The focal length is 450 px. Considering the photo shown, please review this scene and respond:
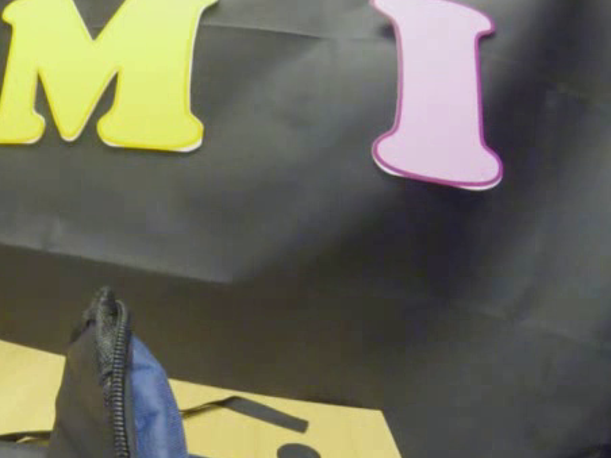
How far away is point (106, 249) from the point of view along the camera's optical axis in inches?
21.79

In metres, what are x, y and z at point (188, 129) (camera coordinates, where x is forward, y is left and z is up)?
(0.553, 0.140, 0.151)

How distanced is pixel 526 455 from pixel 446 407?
0.615ft

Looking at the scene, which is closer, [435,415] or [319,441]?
[319,441]

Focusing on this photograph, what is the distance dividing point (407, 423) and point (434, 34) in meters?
0.606

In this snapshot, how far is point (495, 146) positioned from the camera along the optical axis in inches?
20.80

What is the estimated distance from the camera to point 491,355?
0.566 meters

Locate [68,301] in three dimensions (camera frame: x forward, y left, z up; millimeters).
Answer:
(559, 335, -110)

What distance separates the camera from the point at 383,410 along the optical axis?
59.5 centimetres

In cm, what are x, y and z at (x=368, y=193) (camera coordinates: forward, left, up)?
(54.5, -7.9, 5.1)

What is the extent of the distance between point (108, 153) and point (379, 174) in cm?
35.0

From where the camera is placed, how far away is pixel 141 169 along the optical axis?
55.4 cm

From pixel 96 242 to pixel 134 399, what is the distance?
1.598ft

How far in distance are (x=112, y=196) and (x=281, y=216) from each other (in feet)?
0.739

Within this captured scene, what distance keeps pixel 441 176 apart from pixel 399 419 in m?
0.381

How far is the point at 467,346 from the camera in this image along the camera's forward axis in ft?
1.865

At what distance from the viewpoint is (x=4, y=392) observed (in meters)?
0.434

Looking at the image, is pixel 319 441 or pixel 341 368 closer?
pixel 319 441

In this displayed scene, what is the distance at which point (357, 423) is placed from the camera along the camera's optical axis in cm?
57.9

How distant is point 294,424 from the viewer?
21.39 inches
